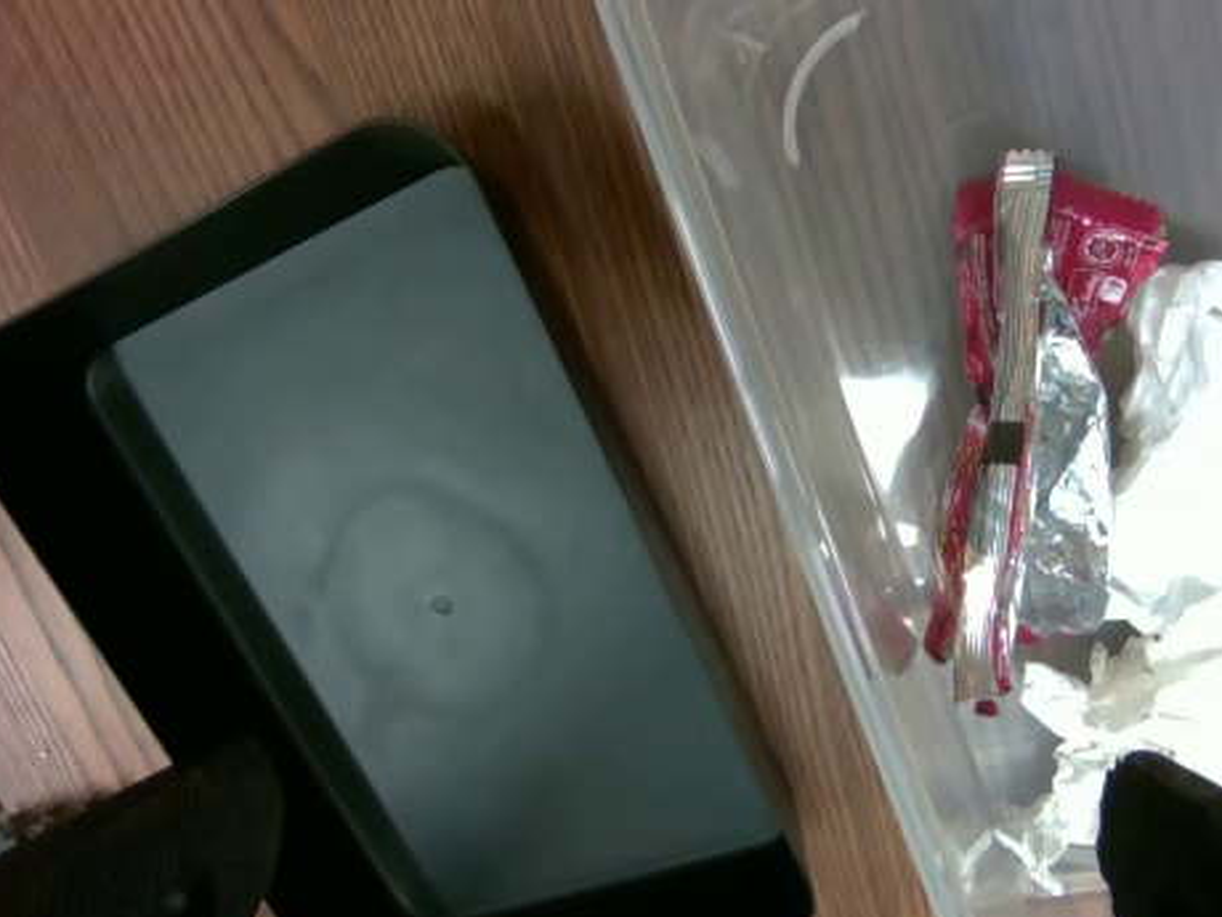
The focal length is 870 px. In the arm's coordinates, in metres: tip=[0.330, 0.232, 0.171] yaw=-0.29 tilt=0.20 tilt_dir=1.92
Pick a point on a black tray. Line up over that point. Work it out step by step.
Black tray: pixel (429, 586)
Going straight down, the gripper lands at: (759, 425)
Offset right in the picture ≈ -0.112 m
Offset up in the picture ≈ -0.063 m
Picture right, in the arm's axes = (cos(yaw), sin(yaw)) = (cos(-0.29), sin(-0.29)) = (0.958, -0.286)
Picture up, in the arm's axes = (-sin(yaw), cos(yaw)) = (0.286, 0.958)
Move = offset right × picture right + offset up × picture up = -0.112 × (0.958, -0.286) + (-0.063) × (0.286, 0.958) = (-0.125, -0.028) m
New position = tip + move = (0.330, 0.232) + (-0.125, -0.028) = (0.205, 0.204) m
Distance to move = √((-0.125)² + (-0.028)²) = 0.128 m
Lined up to begin with (within 0.02 m)? 0.128 ≥ 0.02, so no
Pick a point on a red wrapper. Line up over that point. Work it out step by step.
Red wrapper: pixel (1008, 400)
Going straight down, the gripper lands at: (759, 425)
Offset right in the picture ≈ 0.058 m
Offset up in the picture ≈ 0.022 m
Picture right, in the arm's axes = (cos(yaw), sin(yaw)) = (cos(-0.29), sin(-0.29)) = (0.958, -0.286)
Picture up, in the arm's axes = (-sin(yaw), cos(yaw)) = (0.286, 0.958)
Move = offset right × picture right + offset up × picture up = 0.058 × (0.958, -0.286) + 0.022 × (0.286, 0.958) = (0.062, 0.004) m
New position = tip + move = (0.330, 0.232) + (0.062, 0.004) = (0.392, 0.236) m
Distance to move = √(0.062² + 0.004²) = 0.062 m
Lined up to begin with (within 0.02 m)? 0.062 ≥ 0.02, so no
